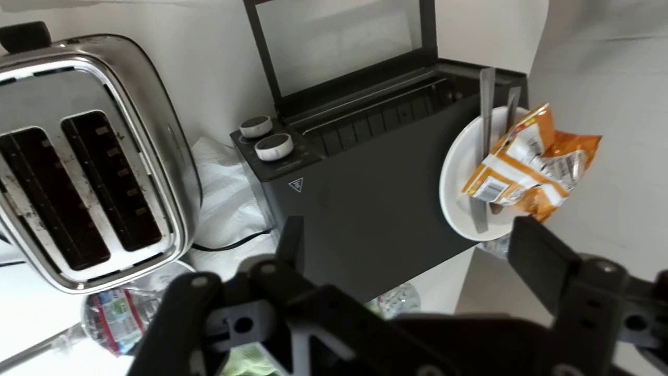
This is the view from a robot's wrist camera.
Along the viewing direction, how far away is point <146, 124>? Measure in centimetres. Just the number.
37.0
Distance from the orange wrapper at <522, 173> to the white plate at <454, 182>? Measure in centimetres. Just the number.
7.7
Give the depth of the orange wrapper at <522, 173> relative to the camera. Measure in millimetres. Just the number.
449
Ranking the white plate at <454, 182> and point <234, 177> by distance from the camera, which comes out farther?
point <234, 177>
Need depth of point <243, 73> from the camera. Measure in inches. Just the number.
21.5
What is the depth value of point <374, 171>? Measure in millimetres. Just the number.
445
